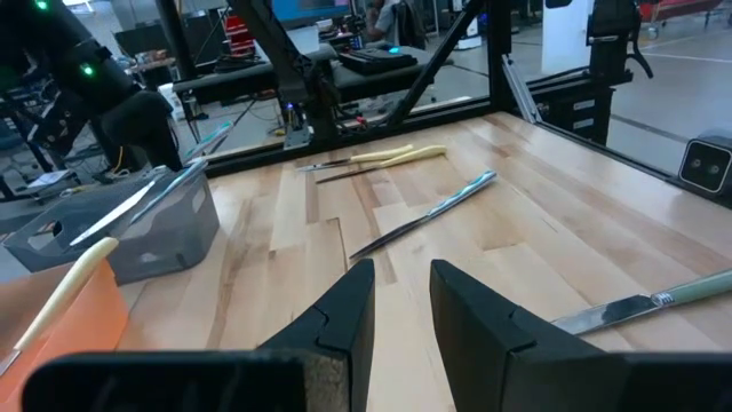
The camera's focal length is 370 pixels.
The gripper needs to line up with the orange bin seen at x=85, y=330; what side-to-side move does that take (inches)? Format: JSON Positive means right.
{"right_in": -9.4}

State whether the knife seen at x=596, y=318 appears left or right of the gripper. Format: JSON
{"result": "right"}

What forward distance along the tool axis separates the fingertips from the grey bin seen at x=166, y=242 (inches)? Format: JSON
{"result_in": 11.1}

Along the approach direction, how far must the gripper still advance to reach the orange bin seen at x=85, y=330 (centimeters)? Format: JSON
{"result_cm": 14.6}

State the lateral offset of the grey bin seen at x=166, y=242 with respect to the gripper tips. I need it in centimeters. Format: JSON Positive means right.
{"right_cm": -24.0}

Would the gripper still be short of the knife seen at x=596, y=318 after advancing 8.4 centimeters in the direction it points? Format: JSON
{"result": true}

